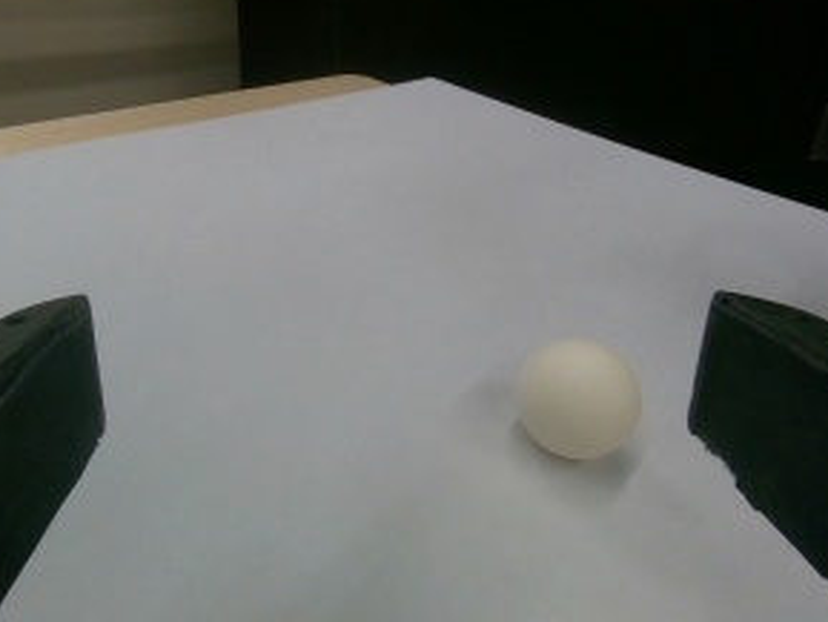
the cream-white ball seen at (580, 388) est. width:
3.7 cm
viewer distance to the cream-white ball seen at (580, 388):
19.5 cm
